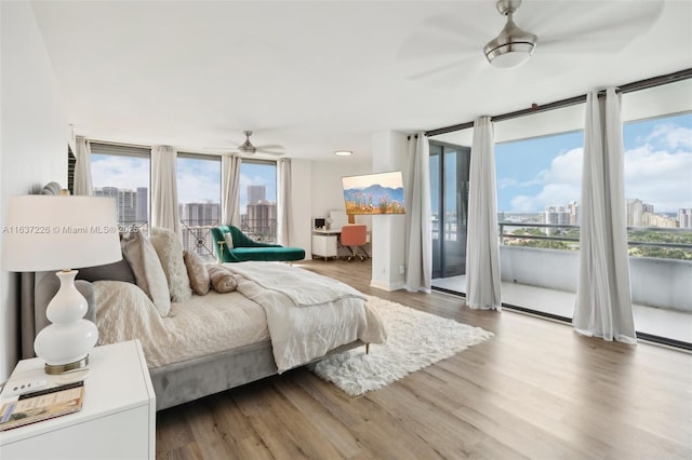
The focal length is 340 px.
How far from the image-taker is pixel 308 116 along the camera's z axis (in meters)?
4.32

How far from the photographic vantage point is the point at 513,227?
187 inches

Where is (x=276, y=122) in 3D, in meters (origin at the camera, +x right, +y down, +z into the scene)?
(-0.95, -1.46, 4.62)

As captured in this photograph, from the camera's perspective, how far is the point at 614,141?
3.18m

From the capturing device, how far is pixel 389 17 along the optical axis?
2.12 meters

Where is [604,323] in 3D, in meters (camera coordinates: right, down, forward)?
(2.47, 0.89, 3.25)

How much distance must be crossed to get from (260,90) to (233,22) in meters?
1.22

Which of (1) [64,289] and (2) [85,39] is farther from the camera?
(2) [85,39]

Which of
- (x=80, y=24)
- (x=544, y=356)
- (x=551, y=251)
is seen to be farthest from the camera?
(x=551, y=251)

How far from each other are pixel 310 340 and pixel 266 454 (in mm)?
755

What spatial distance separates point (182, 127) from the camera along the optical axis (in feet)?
16.1

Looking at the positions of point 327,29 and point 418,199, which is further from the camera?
point 418,199

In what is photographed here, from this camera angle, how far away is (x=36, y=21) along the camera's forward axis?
212 cm

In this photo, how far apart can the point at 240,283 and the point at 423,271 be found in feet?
10.4

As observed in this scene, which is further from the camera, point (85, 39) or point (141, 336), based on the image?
point (85, 39)

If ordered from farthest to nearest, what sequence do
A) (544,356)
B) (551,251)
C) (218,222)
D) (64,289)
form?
(218,222)
(551,251)
(544,356)
(64,289)

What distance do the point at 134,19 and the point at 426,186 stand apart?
3925 millimetres

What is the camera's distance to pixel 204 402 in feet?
7.24

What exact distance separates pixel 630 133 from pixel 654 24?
1.62m

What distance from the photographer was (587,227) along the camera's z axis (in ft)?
11.1

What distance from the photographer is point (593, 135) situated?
3.31m

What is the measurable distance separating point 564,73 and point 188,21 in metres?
2.99

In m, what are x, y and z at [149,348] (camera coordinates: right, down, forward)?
(-1.06, 0.64, 1.84)
